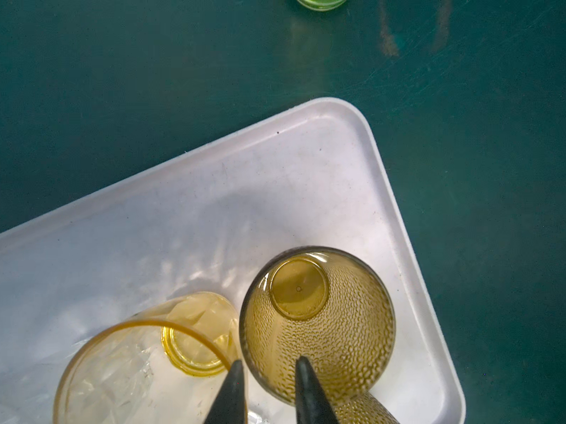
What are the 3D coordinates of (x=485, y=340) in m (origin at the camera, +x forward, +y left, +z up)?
(0.195, -0.164, -0.098)

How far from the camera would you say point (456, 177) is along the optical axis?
200 millimetres

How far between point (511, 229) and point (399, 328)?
0.382 feet

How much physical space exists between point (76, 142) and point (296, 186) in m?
0.176

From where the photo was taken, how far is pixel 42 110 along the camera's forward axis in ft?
0.593

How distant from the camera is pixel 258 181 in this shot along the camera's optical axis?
186 millimetres

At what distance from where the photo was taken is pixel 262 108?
193 mm

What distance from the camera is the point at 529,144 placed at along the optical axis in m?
0.206

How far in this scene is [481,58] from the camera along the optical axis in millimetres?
207

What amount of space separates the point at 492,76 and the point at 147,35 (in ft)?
0.887

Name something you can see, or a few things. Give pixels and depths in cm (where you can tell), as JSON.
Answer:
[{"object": "dimpled brown-amber glass", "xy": [338, 330]}, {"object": "tray", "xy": [264, 205], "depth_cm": 18.6}, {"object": "yellow glass", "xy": [153, 348]}]

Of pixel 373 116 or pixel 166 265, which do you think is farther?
pixel 373 116

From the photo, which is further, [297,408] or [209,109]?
[209,109]

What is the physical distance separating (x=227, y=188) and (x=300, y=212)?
0.059 m

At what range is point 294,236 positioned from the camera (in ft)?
0.611

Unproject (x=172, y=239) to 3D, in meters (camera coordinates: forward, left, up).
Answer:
(0.179, 0.087, -0.021)

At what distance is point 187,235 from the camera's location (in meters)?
0.180

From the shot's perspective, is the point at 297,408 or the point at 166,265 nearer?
the point at 297,408
